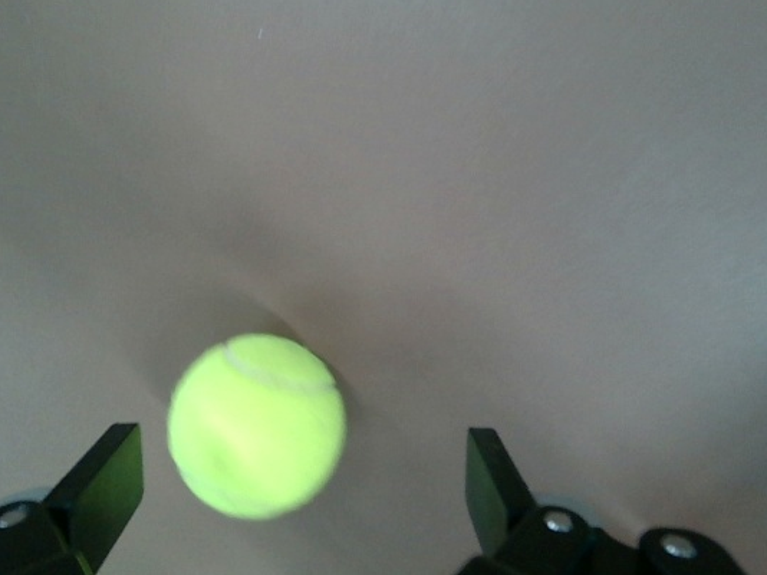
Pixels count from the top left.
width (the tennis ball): 0.064 meters
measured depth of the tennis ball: 0.189 meters
